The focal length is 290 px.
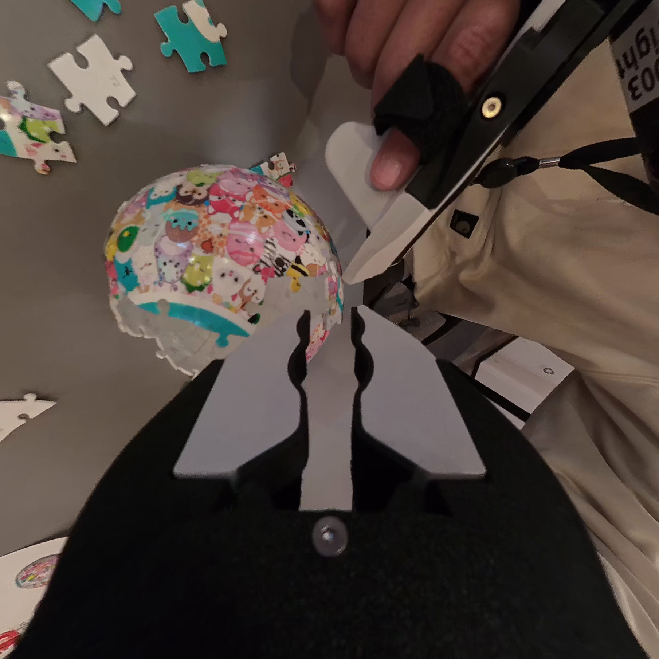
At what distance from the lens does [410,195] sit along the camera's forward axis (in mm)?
122

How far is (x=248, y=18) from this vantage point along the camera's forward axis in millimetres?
181

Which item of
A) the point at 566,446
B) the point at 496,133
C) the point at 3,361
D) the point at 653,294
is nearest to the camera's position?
the point at 496,133

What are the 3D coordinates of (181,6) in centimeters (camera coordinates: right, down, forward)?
(-8.0, -17.6, 16.3)

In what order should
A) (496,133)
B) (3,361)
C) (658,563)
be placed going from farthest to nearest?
(658,563) → (3,361) → (496,133)

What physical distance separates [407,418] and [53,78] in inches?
8.98

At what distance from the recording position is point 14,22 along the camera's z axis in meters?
0.136

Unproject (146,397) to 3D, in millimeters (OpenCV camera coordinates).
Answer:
(-157, 59, 255)

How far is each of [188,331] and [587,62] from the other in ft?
1.216

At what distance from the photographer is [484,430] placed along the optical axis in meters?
0.070

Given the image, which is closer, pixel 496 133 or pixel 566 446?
pixel 496 133

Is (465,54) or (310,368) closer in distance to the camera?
(465,54)

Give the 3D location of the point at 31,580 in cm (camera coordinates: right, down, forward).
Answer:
(-27.0, 22.8, 26.9)

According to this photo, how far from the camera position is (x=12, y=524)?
0.779 feet

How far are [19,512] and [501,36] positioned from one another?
0.419 meters

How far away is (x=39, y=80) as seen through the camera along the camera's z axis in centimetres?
14.7

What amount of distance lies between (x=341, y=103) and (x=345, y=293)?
0.564ft

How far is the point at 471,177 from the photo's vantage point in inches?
6.27

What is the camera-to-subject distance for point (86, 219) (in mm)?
180

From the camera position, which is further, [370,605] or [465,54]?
[465,54]

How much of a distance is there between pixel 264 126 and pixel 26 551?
399 millimetres

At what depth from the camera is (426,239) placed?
422 millimetres

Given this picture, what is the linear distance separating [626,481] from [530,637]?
340mm
